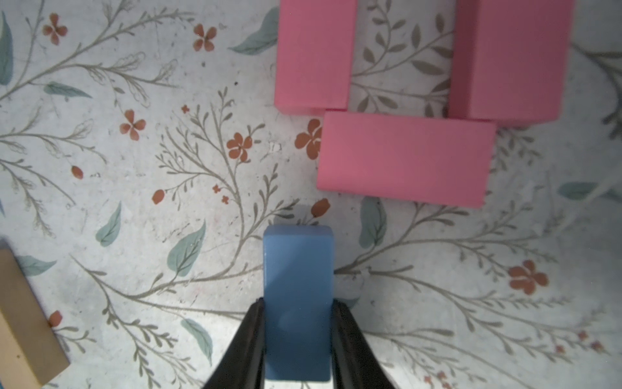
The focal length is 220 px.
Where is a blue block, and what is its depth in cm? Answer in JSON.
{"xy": [299, 247], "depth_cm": 8.5}
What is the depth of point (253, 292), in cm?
11.0
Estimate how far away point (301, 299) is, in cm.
8.7
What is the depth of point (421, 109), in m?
0.09
